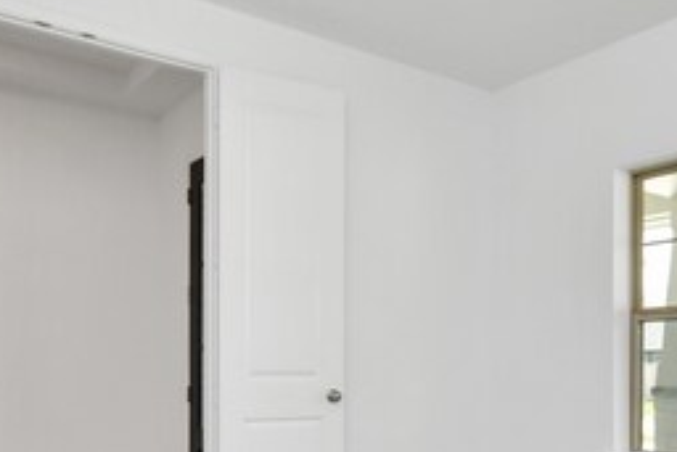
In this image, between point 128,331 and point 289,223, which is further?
point 128,331

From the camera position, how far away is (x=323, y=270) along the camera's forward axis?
4134 mm

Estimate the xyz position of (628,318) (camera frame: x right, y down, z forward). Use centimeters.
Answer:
(151, 48, 405)

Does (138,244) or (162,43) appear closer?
(162,43)

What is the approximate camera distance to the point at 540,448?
14.3 feet

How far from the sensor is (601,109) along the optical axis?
14.0 feet

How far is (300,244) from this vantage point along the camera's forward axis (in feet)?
13.4

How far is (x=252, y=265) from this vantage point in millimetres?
3940

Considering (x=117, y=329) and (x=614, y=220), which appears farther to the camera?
(x=117, y=329)

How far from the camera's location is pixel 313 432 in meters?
3.98

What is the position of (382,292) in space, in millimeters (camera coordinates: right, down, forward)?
(252, 374, 4465)

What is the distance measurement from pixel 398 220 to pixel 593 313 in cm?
120

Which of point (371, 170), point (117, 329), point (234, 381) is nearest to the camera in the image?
point (234, 381)

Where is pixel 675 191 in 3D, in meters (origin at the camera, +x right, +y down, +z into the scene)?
(1.70, -0.17, 3.97)

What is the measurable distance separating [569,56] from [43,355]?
149 inches

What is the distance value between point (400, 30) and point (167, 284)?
2623mm

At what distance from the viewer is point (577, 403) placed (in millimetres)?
4164

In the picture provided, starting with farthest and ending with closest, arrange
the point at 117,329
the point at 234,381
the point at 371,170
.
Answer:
1. the point at 117,329
2. the point at 371,170
3. the point at 234,381

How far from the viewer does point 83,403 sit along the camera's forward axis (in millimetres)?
5616

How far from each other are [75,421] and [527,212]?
10.8 ft

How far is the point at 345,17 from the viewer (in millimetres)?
4203

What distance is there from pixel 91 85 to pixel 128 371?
1.89 m

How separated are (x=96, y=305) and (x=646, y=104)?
149 inches
